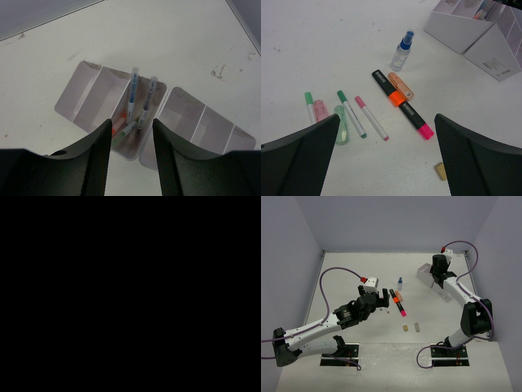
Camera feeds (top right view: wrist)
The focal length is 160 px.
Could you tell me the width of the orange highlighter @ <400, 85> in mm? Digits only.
25
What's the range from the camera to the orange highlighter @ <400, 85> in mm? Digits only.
400
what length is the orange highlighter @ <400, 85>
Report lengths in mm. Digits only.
87
